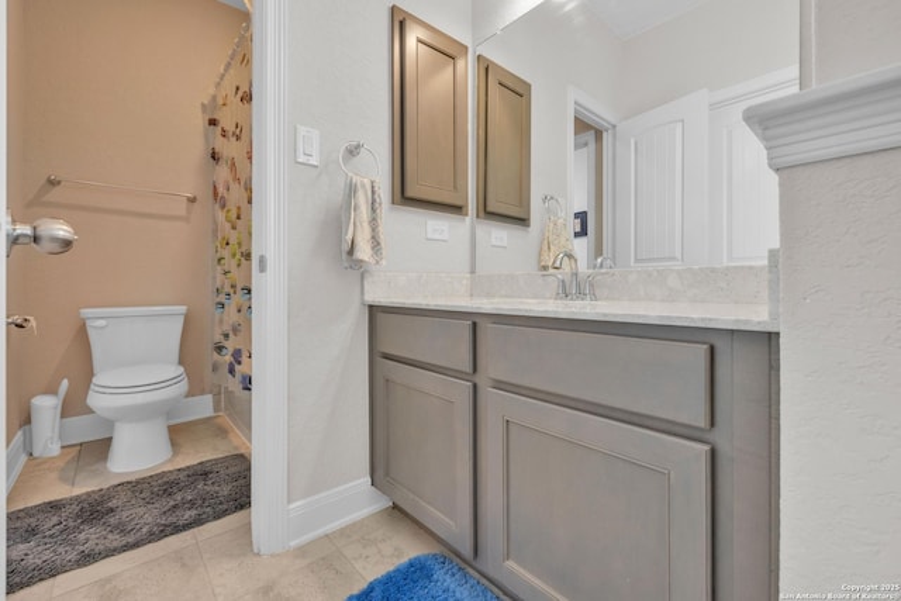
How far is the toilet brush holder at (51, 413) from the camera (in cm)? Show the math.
Opposite edges: (63, 378), (53, 456)
Real size ≈ 39.4 cm
Size in pixels = sqrt((63 - 53)^2 + (456 - 378)^2) = 79 px
Focal length ≈ 410 px
Distance from the camera = focal length * real size / size in pixels = 410 * 39.4 / 79 = 204.5 cm
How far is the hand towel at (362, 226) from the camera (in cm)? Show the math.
Opposite edges: (362, 176), (362, 267)
Real size ≈ 32.2 cm
Size in pixels = 267 - 176 = 91 px
Distance from the camera = focal length * real size / size in pixels = 410 * 32.2 / 91 = 145.1 cm
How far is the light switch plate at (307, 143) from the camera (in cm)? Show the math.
Opposite edges: (307, 127), (307, 165)
Real size ≈ 13.3 cm
Size in pixels = 165 - 127 = 38 px
Distance from the camera = focal length * real size / size in pixels = 410 * 13.3 / 38 = 143.5 cm
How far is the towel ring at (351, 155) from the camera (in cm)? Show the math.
Opposite edges: (338, 159), (378, 160)
Real size ≈ 14.9 cm
Size in pixels = sqrt((378 - 338)^2 + (160 - 159)^2) = 40 px
Distance from the camera = focal length * real size / size in pixels = 410 * 14.9 / 40 = 152.7 cm
